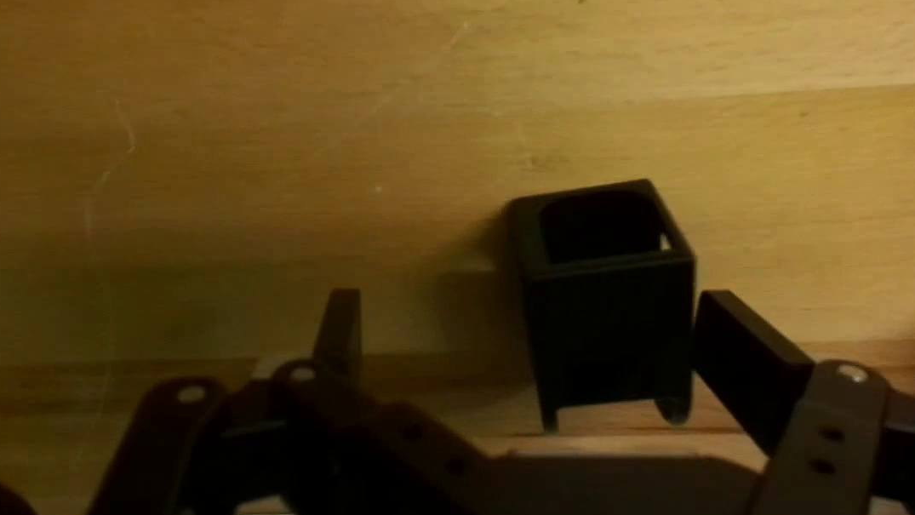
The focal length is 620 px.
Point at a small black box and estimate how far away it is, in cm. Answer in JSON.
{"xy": [626, 305], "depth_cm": 16.2}
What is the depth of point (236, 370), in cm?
24.3
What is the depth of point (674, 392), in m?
0.17
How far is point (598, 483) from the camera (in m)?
0.09
